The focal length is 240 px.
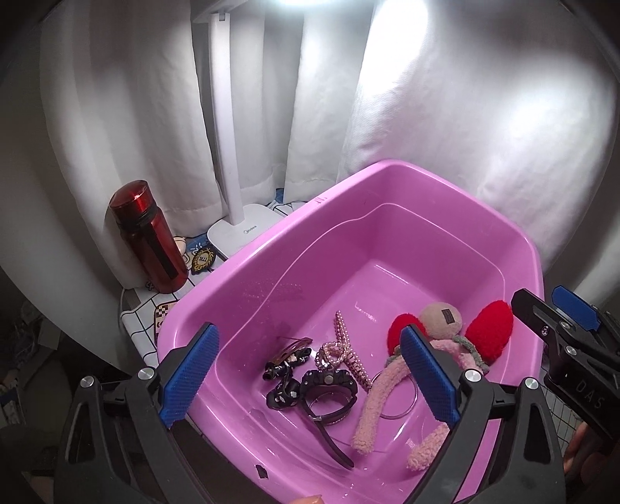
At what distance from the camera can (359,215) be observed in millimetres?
289

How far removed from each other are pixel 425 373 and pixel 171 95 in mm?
385

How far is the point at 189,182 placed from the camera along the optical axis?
1.126 feet

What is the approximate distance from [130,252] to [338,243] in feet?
1.01

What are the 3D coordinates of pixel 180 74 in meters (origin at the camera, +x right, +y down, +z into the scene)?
(-0.170, -0.242, 0.206)

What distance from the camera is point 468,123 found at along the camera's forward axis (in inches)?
9.26

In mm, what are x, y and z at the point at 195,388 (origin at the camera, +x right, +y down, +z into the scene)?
(-48, 54, 80)

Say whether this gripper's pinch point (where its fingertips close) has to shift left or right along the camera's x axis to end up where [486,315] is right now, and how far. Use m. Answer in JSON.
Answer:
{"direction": "right", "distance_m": 0.186}

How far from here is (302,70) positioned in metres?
0.28

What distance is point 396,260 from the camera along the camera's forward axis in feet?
1.25

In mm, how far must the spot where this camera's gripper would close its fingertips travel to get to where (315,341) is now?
200

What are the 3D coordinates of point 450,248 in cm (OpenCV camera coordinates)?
(20.6, -1.4, 30.5)

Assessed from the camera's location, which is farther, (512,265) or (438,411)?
(512,265)

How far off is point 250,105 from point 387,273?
365 millimetres

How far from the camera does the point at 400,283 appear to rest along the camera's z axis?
1.251 feet

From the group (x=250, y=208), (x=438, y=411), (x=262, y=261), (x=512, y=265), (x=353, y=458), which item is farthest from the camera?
(x=250, y=208)

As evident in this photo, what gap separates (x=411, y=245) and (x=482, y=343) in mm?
198

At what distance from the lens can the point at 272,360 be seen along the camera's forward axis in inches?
10.95

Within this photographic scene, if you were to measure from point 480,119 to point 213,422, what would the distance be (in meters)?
0.42

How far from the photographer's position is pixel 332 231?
0.26 m

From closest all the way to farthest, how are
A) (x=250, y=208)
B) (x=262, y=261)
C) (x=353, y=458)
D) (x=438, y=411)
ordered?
(x=438, y=411) < (x=262, y=261) < (x=353, y=458) < (x=250, y=208)

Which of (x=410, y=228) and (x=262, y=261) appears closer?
(x=262, y=261)

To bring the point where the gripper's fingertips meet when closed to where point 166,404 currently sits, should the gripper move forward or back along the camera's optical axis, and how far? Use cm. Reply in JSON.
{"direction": "back", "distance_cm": 7.3}

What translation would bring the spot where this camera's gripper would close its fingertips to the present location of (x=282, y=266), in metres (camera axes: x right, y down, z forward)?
(-0.024, -0.027, 0.078)

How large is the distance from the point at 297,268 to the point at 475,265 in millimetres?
260

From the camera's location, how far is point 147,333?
0.30 m

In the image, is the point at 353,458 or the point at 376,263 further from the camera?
the point at 376,263
